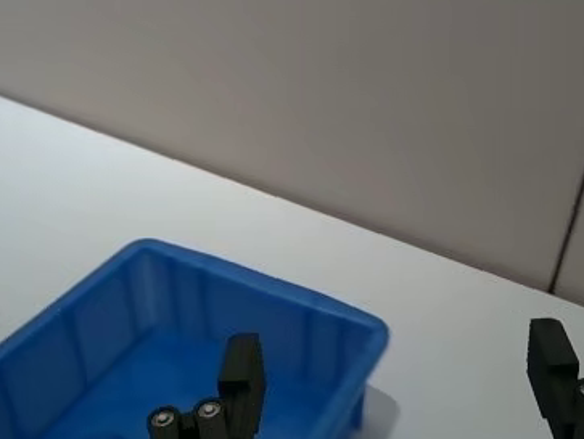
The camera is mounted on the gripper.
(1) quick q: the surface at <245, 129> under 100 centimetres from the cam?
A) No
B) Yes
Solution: B
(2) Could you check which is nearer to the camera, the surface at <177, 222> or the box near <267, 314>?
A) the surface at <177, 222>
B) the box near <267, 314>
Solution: B
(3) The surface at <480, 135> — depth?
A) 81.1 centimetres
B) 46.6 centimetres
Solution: B
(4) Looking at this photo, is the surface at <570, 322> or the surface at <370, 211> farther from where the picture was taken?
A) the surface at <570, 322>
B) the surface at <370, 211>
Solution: B
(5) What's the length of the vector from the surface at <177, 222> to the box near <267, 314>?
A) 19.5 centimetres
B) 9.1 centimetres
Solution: A
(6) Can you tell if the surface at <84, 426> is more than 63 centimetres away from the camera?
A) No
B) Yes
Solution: A
